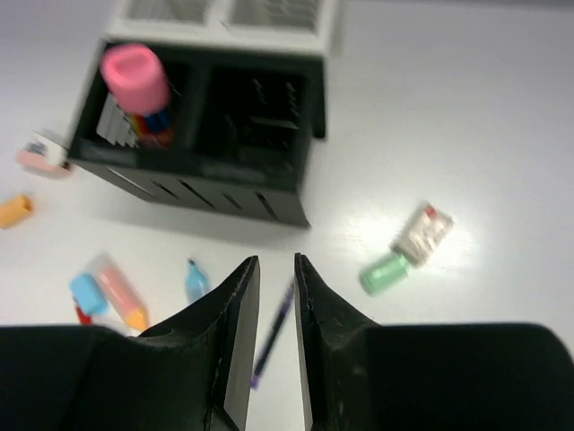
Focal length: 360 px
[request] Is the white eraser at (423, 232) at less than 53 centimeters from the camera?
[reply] yep
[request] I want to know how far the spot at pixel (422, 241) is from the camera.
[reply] about 33.7 centimeters
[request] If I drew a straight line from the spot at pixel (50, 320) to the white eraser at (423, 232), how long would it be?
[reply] about 39.8 centimeters
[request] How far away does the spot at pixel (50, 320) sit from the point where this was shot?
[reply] about 37.5 centimeters
